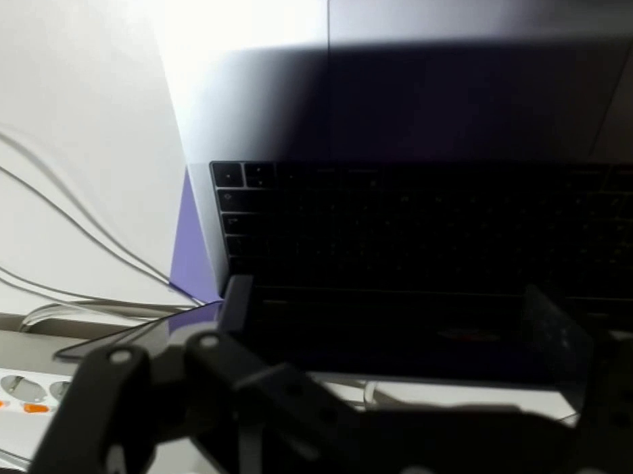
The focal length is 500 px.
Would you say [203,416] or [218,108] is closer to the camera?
[203,416]

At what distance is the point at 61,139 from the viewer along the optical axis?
0.963 feet

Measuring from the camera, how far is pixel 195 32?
24.2cm

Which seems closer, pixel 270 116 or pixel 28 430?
pixel 270 116

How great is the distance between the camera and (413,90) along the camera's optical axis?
25.4cm

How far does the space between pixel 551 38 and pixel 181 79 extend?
0.592 feet

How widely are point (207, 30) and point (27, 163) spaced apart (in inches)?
6.10

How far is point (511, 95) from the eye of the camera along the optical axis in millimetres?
253

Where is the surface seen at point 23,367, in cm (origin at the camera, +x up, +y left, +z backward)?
(-10.4, 23.2, -38.3)

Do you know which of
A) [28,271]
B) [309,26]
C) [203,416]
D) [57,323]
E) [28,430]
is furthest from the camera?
[28,430]

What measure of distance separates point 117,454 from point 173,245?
0.27m

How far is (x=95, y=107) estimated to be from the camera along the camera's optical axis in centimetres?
27.8

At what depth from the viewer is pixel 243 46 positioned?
9.64 inches

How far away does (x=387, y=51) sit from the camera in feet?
0.79

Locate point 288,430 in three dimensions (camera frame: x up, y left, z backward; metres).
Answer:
(-0.032, 0.005, -0.083)

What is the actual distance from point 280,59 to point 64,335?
31.7cm

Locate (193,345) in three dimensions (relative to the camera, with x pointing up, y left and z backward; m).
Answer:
(-0.024, 0.028, -0.111)

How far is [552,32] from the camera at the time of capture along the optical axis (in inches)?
9.13

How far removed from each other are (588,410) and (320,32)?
7.92 inches

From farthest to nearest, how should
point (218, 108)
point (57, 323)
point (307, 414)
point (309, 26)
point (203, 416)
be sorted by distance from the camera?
point (57, 323) → point (218, 108) → point (309, 26) → point (203, 416) → point (307, 414)

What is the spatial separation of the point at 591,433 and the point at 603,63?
0.704 feet

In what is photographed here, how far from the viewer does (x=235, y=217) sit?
31.3 cm

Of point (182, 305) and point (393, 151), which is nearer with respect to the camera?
point (393, 151)
